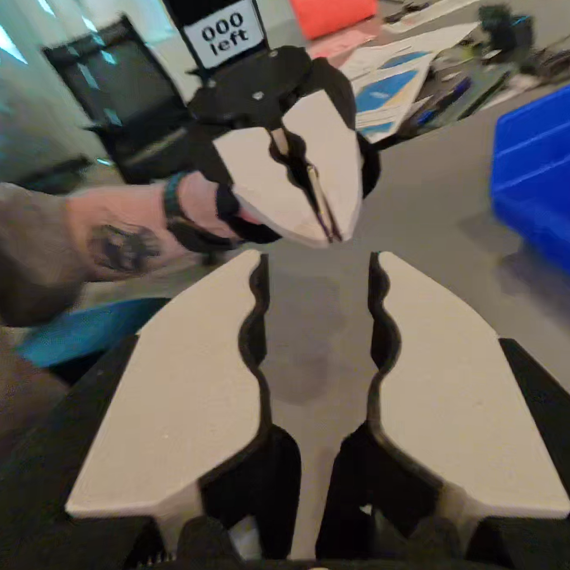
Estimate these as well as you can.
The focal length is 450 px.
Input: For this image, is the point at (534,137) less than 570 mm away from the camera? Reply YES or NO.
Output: YES
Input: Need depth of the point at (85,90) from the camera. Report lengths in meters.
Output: about 2.122 m
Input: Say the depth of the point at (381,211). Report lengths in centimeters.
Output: about 48.0 cm
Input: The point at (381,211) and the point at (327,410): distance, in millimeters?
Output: about 252 mm
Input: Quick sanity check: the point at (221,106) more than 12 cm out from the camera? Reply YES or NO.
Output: YES
